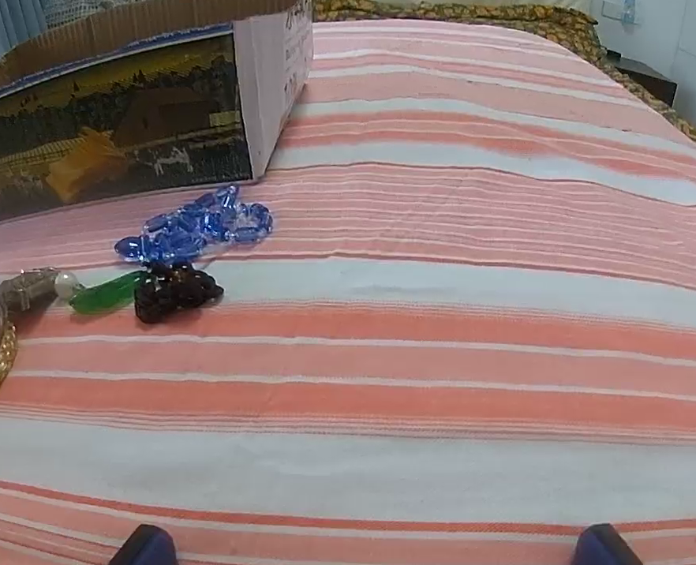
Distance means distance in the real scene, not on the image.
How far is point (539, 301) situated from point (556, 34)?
2198mm

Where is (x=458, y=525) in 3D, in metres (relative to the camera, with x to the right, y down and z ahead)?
(0.027, 0.058, 0.104)

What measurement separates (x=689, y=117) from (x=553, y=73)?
2.38 meters

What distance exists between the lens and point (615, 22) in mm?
2077

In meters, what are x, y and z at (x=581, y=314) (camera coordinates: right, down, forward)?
(0.084, 0.009, 0.161)

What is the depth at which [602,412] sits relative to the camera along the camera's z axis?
0.13 meters

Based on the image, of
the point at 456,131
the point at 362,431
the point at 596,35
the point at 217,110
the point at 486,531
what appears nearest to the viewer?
the point at 486,531

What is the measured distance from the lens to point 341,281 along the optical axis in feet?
0.58

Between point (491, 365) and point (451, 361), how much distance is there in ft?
0.04

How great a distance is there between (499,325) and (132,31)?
39.2 cm

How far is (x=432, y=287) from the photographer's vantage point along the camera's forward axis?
0.17 m

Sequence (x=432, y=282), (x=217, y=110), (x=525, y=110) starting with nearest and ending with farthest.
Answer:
(x=432, y=282)
(x=217, y=110)
(x=525, y=110)

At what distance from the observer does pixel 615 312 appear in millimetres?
162

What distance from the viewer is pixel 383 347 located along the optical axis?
0.497 feet

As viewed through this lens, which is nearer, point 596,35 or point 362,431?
point 362,431

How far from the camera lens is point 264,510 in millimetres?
110

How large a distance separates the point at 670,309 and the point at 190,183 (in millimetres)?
233

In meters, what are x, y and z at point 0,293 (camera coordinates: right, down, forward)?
(-0.148, -0.004, 0.170)

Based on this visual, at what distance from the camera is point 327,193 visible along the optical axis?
231 mm

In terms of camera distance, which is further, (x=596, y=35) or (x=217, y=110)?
(x=596, y=35)

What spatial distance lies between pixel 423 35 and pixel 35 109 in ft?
1.64

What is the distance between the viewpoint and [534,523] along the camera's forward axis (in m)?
0.10

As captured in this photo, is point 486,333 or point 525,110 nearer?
point 486,333
